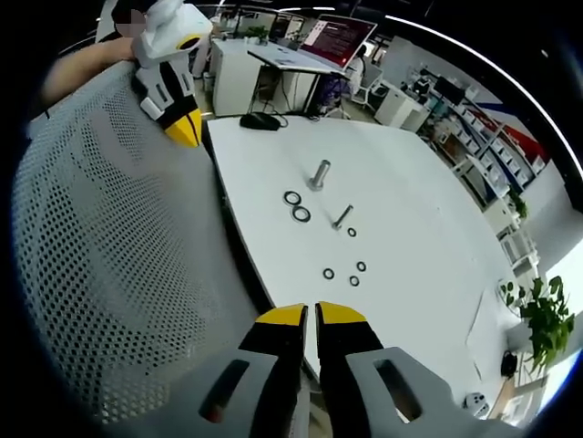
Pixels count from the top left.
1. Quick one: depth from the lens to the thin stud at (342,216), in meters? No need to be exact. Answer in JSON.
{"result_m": 0.33}
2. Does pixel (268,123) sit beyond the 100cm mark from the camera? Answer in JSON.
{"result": false}
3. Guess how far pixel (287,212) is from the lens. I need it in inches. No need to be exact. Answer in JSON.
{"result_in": 13}
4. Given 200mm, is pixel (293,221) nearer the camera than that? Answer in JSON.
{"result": false}
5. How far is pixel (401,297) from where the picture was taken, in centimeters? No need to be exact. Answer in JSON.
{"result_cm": 30}
